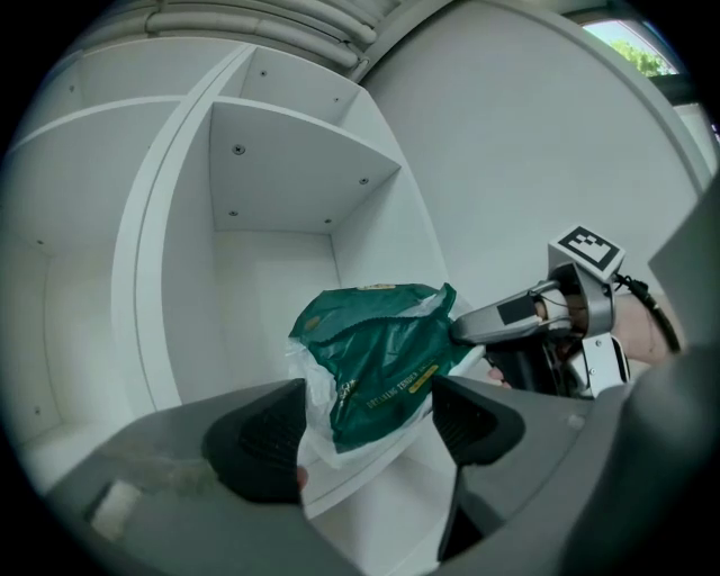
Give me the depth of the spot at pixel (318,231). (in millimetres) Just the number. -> 367
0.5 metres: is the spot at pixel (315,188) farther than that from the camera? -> nope
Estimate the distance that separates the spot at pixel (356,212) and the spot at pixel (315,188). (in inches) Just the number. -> 4.0
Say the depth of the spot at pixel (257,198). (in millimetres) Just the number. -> 216
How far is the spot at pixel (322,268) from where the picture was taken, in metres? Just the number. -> 0.369
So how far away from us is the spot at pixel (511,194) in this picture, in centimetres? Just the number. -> 25.4
